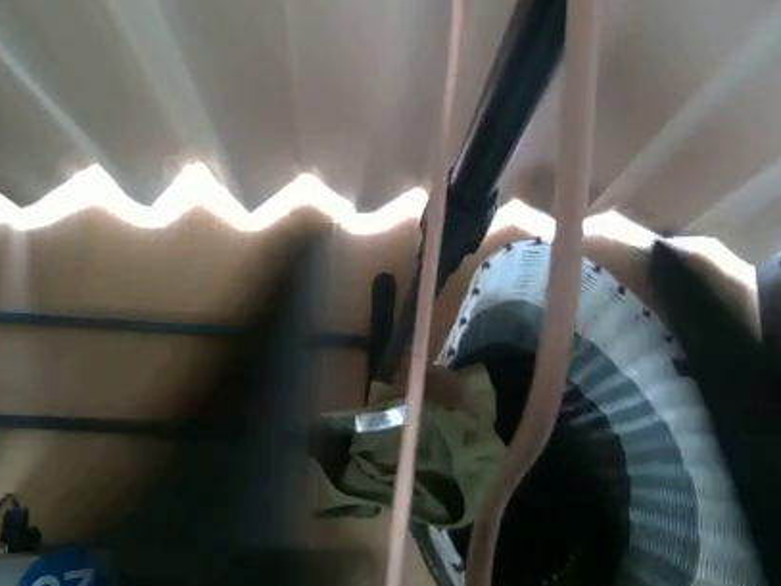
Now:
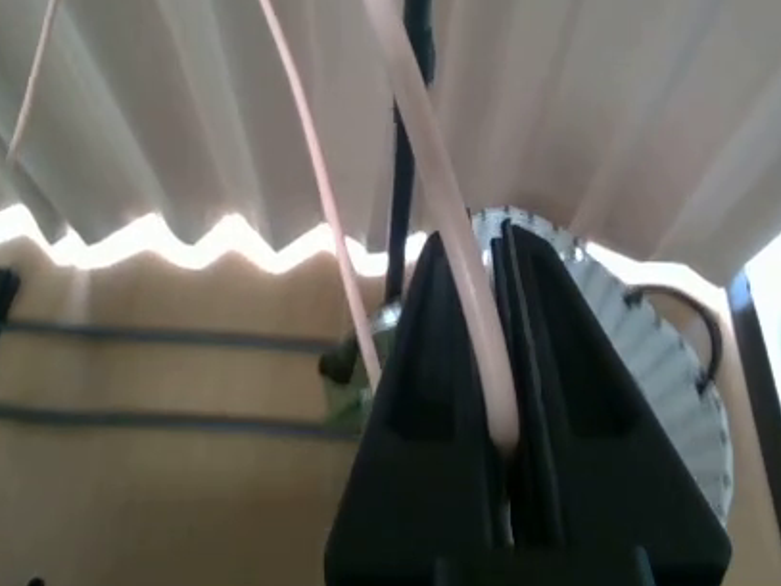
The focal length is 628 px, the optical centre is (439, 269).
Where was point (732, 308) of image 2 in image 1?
[759, 284]
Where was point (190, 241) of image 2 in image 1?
[146, 201]
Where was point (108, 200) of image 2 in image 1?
[38, 152]
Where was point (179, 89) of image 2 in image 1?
[117, 47]
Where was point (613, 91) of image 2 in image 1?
[682, 57]
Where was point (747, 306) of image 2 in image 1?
[776, 283]
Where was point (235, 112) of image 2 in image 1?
[196, 76]
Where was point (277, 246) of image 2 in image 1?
[250, 205]
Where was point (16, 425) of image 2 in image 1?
out of view
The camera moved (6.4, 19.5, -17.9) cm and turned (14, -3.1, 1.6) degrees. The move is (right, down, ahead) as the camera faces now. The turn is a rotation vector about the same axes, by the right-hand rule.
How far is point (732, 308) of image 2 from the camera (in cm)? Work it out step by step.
Same point in image 1: (759, 284)
Lens distortion: small
Corrected for the turn = (759, 284) rotated by (-14, 3.1, -1.6) degrees = (818, 434)
Parallax in y = 434 - 308 = 126 px
Pixels from centre = 434 - 269 = 165 px
Depth = (focal length * move down - pixels from centre * move ahead) / parallax = (628 * 19.5 - 165 * (-17.9)) / 126 = (12246 - (-2953.5)) / 126 = 15199.5 / 126 = 120.6 cm
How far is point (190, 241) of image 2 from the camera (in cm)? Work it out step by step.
Same point in image 1: (146, 201)
Lens distortion: small
Corrected for the turn = (146, 201) rotated by (-14, 3.1, -1.6) degrees = (186, 363)
Parallax in y = 363 - 241 = 122 px
Pixels from centre = 363 - 269 = 94 px
Depth = (focal length * move down - pixels from centre * move ahead) / parallax = (628 * 19.5 - 94 * (-17.9)) / 122 = (12246 - (-1682.6)) / 122 = 13928.6 / 122 = 114.2 cm
